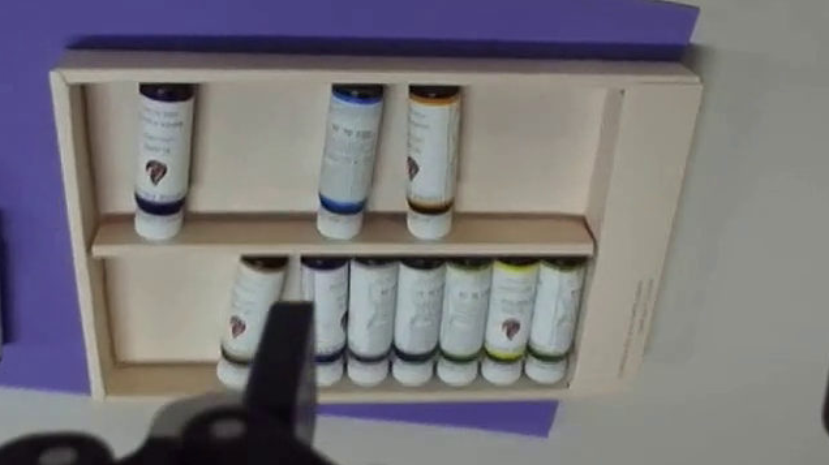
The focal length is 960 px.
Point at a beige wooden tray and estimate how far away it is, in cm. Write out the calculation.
Location: (576, 125)
Edge pixels: (69, 223), (670, 234)
Size in pixels = √((670 − 69)² + (234 − 223)²) = 601 px
Real size ≈ 28.5 cm
Distance from the camera = focal length × real size ÷ size in pixels = 960 × 28.5 ÷ 601 = 45.5 cm
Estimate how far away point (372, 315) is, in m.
0.484
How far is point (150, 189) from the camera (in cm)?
43.2
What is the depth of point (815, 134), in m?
0.488
